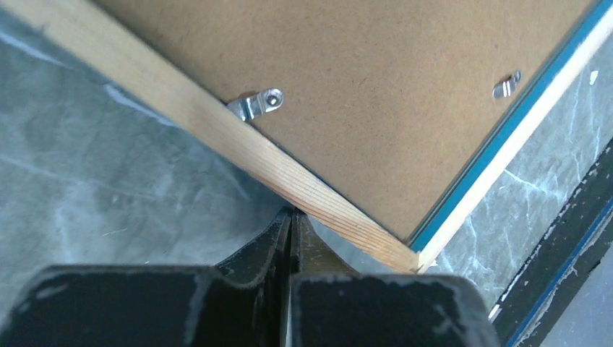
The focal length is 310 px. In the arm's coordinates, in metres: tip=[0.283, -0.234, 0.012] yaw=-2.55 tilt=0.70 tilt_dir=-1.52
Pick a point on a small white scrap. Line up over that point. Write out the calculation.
Small white scrap: at (594, 72)
Going straight down, the gripper lands at: (291, 210)
Error right in the image ~ 0.229 m
Error up in the image ~ 0.069 m
Image right, in the arm's axes = (cos(yaw), sin(yaw)) = (cos(-2.55), sin(-2.55)) = (-0.830, -0.558)
Image up, in the arm's axes = (-sin(yaw), cos(yaw)) = (0.558, -0.830)
Move = error right * image right + error up * image up = 0.229 * (-0.830, -0.558) + 0.069 * (0.558, -0.830) = (-0.152, -0.185) m
Target = tip + move = (0.283, -0.234) + (-0.152, -0.185) = (0.131, -0.419) m
Length of the move = sqrt((-0.152)**2 + (-0.185)**2) = 0.239 m
Lined up already (within 0.02 m)? 0.239 >= 0.02, so no
